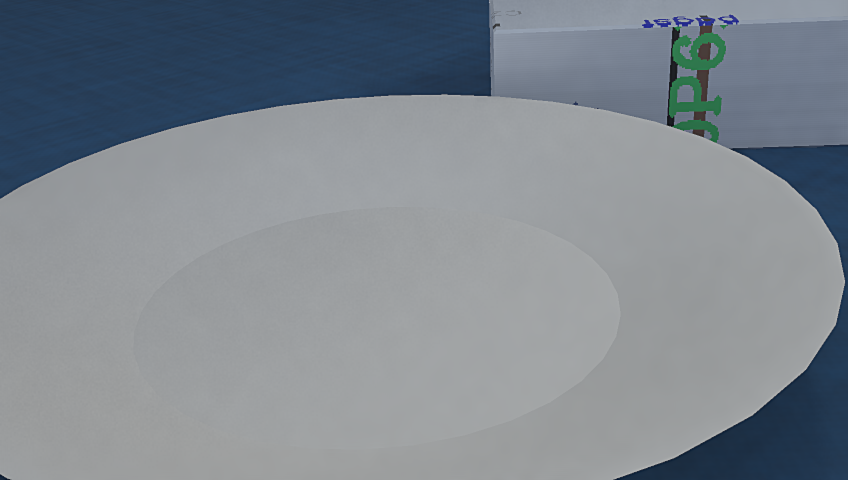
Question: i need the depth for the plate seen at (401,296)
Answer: 19.3 cm

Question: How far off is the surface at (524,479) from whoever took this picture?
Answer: 12.0 cm

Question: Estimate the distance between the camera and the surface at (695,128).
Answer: 26.3 cm

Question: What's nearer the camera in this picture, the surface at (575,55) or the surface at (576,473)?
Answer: the surface at (576,473)

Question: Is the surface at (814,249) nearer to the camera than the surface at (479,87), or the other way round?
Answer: the surface at (814,249)

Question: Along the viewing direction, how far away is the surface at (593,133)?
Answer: 23.3 cm

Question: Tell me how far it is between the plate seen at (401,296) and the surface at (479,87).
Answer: 15.0 cm

